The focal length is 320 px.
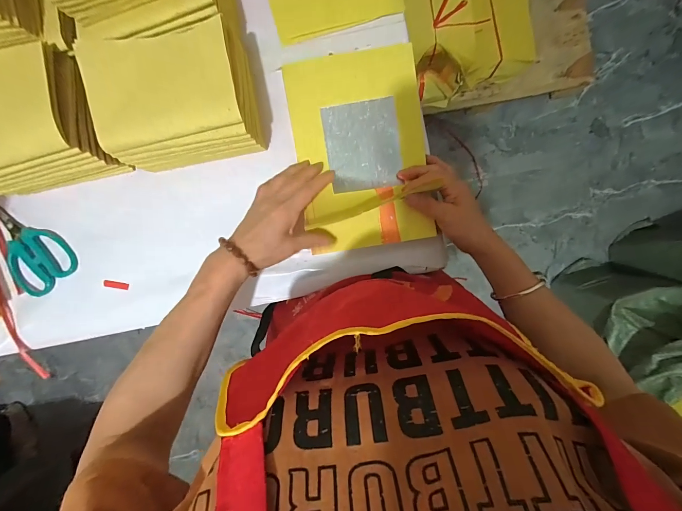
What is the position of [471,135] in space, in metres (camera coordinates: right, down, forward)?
(0.527, -0.484, 1.284)

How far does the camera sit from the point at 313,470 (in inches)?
5.96

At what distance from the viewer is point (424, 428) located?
0.159 m

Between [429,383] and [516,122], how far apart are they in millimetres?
1417

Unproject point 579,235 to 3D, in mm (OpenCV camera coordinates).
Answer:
(973, -83, 1299)

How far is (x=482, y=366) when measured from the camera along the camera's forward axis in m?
0.180

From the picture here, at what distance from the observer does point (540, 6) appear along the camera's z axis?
1195 millimetres

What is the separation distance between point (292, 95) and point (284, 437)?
0.370 metres

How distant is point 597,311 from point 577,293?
3.37 inches

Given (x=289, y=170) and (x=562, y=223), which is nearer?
(x=289, y=170)

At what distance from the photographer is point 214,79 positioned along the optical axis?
32.5 cm

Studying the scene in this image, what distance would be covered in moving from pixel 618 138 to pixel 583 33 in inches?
16.97

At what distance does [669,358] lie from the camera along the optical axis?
83.0cm

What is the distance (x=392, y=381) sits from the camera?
0.182 meters

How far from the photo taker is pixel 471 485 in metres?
0.131

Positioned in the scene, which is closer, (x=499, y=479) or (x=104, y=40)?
(x=499, y=479)

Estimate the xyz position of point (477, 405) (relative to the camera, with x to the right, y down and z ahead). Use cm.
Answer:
(6.9, 7.6, 16.0)

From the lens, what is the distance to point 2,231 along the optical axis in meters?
0.438

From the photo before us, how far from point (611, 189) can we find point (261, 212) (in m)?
1.553

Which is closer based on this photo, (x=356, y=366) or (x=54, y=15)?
(x=356, y=366)

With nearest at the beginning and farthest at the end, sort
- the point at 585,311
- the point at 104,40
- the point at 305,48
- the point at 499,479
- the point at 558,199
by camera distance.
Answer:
the point at 499,479 → the point at 104,40 → the point at 305,48 → the point at 585,311 → the point at 558,199

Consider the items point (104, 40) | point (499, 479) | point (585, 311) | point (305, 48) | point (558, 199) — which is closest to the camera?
point (499, 479)

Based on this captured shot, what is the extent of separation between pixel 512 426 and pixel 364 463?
0.070 m
